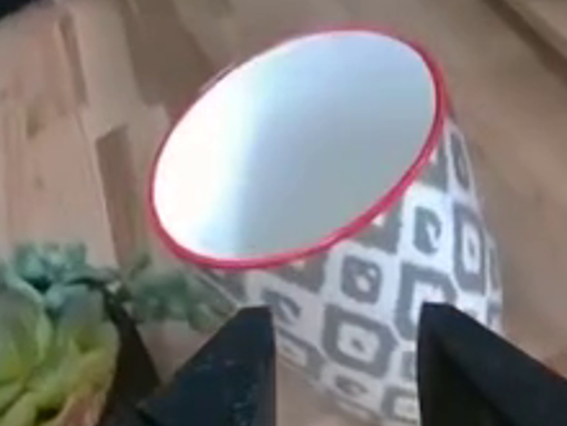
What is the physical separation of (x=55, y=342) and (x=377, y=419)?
3.98 inches

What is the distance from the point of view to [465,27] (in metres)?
0.388

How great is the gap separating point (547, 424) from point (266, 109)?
18.7cm

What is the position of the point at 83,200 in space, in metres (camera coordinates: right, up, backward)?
(-0.103, 0.007, -0.429)

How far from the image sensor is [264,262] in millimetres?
193

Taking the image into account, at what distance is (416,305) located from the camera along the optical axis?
0.695 feet

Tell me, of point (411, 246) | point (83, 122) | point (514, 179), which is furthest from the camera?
point (83, 122)

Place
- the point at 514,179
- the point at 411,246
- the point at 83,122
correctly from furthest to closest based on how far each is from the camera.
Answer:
the point at 83,122 > the point at 514,179 > the point at 411,246

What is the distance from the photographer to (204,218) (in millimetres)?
229

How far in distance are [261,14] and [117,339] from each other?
27.4cm

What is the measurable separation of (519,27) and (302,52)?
16.4 centimetres

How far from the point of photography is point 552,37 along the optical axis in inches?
11.84

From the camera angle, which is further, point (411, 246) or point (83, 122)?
point (83, 122)

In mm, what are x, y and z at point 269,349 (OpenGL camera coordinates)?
(-2, -15, -95)

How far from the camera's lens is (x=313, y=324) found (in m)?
0.209

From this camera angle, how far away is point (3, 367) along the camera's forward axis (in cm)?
24.7

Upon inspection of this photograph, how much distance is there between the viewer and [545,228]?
296 millimetres

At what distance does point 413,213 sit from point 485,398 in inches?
4.63

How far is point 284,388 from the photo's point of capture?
299 millimetres

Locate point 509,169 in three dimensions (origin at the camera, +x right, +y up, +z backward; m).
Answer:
(0.086, 0.017, -0.321)

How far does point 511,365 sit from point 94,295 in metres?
0.209

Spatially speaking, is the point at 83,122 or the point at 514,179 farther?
the point at 83,122
